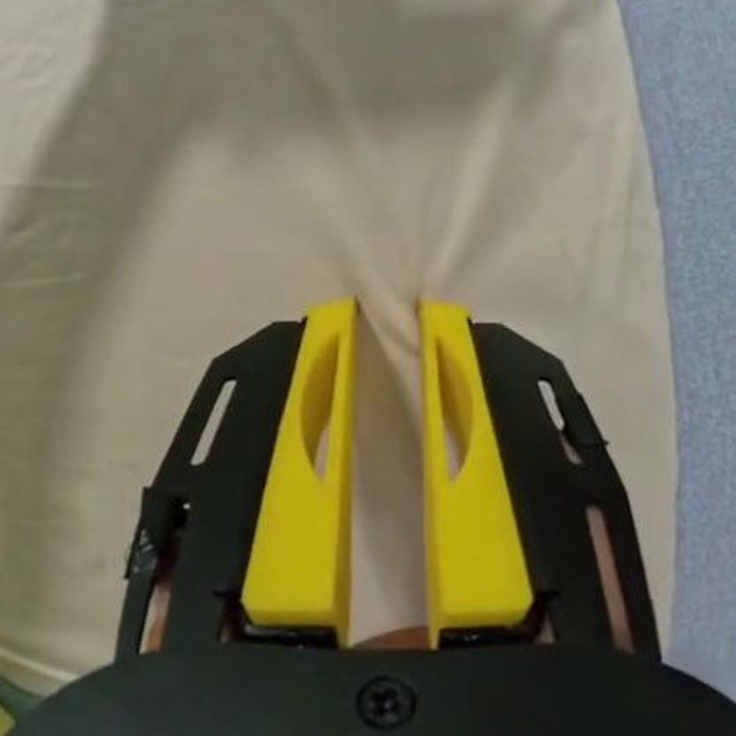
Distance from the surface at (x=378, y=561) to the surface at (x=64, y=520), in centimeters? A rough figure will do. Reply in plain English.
The actual distance between the surface at (x=64, y=520) and the surface at (x=378, y=561) is close to 18 centimeters.
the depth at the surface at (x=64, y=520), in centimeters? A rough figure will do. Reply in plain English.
Measured from the camera, the surface at (x=64, y=520) is 25 centimeters away.
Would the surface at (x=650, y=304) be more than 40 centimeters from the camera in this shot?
no
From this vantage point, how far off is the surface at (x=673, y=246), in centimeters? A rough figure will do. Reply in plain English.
Seen from the camera, the surface at (x=673, y=246) lies at a depth of 21 centimeters.
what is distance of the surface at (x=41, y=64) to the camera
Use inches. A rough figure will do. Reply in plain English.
The distance from the camera to the surface at (x=41, y=64) is 10 inches.
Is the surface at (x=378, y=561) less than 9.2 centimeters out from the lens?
no
